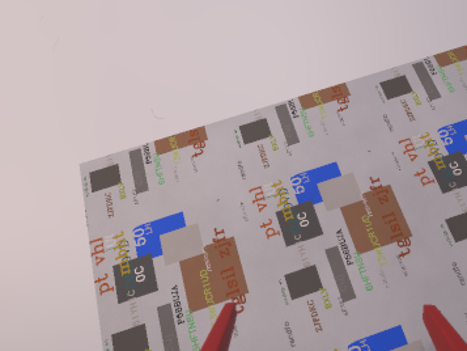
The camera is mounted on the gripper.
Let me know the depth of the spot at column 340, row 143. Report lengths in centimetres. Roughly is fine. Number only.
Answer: 23
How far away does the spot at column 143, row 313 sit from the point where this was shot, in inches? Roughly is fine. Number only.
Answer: 9
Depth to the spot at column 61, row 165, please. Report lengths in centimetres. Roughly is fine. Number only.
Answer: 27
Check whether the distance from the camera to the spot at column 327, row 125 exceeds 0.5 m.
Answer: no
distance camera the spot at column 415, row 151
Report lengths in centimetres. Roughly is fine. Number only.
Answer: 22
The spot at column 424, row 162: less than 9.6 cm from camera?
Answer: no
